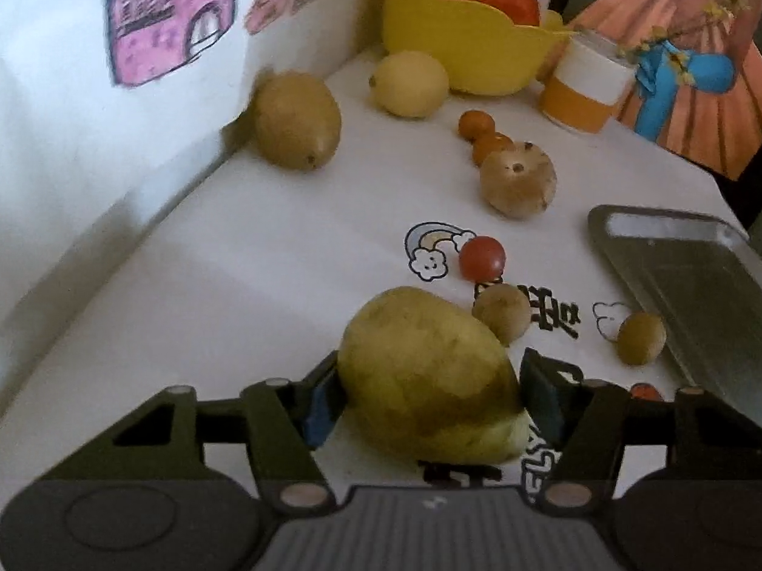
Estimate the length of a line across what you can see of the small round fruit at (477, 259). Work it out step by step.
Real size ≈ 2.4 cm
Opposite edges: (458, 259), (505, 259)
Size in pixels = 505 - 458 = 47 px
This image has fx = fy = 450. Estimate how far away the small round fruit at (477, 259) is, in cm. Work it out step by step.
Depth = focal length × real size / size in pixels = 450 × 2.4 / 47 = 23.0 cm
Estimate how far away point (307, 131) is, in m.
0.231
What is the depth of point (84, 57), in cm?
9.9
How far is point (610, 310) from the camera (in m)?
0.252
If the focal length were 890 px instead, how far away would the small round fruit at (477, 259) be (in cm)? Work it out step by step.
Depth = focal length × real size / size in pixels = 890 × 2.4 / 47 = 45.4 cm
